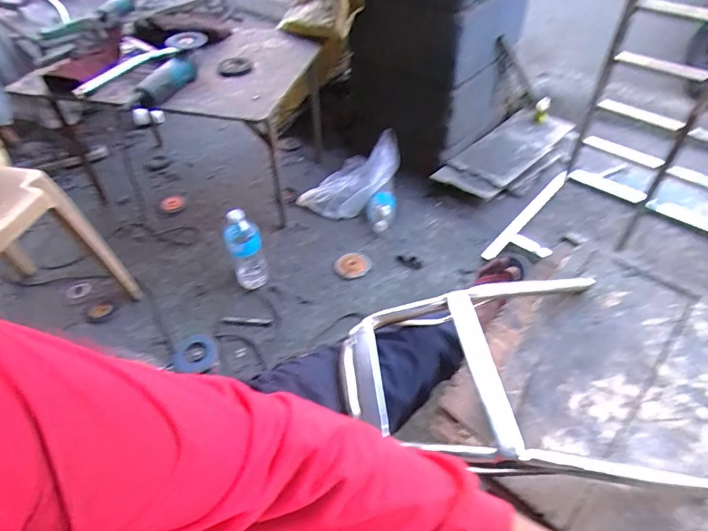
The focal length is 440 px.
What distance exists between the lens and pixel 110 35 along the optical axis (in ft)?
3.994

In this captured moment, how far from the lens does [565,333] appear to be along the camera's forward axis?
2.040 feet

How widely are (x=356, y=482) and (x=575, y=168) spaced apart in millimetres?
1390

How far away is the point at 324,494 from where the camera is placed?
0.287 meters

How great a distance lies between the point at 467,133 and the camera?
1431 mm

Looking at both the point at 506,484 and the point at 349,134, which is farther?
the point at 349,134

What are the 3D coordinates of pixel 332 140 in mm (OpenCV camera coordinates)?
(-81, -467, 1634)

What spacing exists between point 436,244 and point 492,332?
0.677 meters

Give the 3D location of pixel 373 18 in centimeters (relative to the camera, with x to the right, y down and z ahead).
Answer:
(5.9, -74.6, 131.6)

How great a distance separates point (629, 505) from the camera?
18.56 inches

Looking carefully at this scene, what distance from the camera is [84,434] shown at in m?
0.185

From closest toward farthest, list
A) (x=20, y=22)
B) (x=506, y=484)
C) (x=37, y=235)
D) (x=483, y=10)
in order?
(x=506, y=484) < (x=483, y=10) < (x=37, y=235) < (x=20, y=22)

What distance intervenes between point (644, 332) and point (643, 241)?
2.382 ft

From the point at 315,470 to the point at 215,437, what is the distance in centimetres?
7.7

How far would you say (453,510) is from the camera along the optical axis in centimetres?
30.4

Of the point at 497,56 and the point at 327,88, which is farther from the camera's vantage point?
the point at 327,88

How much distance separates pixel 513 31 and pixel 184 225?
46.95 inches

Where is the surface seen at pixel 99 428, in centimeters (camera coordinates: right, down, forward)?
(-11.2, 7.2, 19.2)

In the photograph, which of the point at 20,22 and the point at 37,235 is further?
the point at 20,22

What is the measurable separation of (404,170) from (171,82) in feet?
2.546

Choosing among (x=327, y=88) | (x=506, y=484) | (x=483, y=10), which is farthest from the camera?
(x=327, y=88)

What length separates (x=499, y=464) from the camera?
0.455 metres

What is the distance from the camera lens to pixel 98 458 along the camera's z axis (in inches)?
7.41
